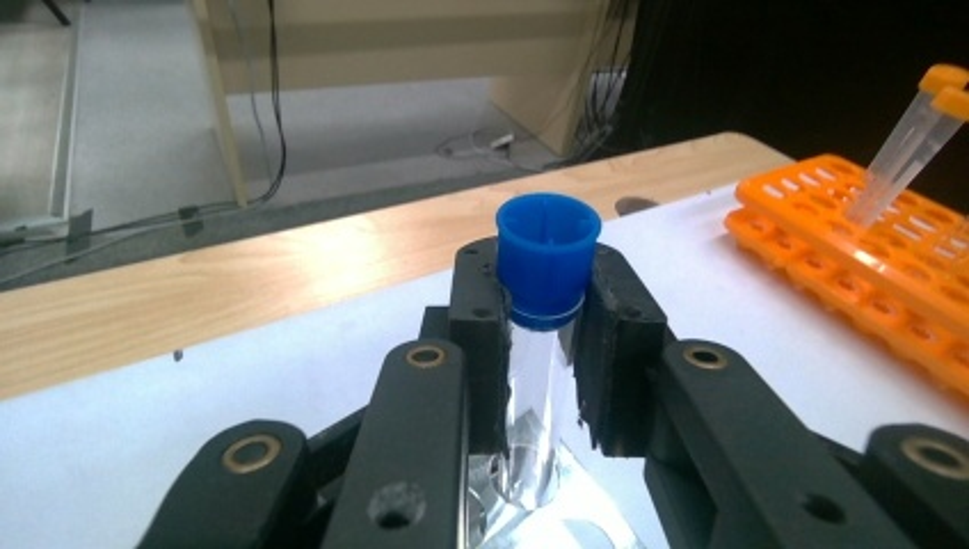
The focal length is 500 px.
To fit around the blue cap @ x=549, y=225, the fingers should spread 0.017m.
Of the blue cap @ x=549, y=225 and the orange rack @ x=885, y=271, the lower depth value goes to the blue cap.
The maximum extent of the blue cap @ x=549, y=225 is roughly 0.026m.
